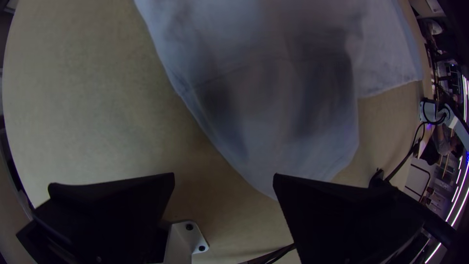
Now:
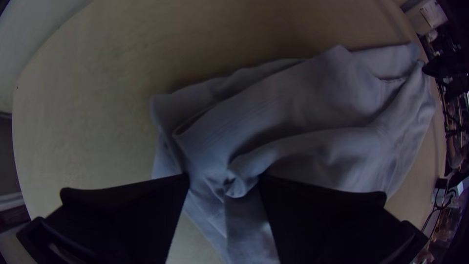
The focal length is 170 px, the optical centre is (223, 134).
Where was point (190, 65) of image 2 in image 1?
out of view
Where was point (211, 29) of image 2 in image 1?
out of view
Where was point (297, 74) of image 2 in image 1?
out of view
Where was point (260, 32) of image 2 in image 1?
out of view
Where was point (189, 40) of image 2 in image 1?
out of view
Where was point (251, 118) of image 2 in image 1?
out of view
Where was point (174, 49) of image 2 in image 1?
out of view
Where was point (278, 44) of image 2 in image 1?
out of view
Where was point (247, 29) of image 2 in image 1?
out of view
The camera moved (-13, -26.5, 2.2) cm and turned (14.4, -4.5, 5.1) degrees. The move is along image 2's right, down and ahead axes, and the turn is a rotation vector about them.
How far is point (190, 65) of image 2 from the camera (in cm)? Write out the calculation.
Match in image 1: out of view, so can't triangulate
Depth by eye ~ 12.7 cm
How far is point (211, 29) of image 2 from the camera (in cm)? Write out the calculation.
Match in image 1: out of view, so can't triangulate
Depth by eye ~ 13.1 cm
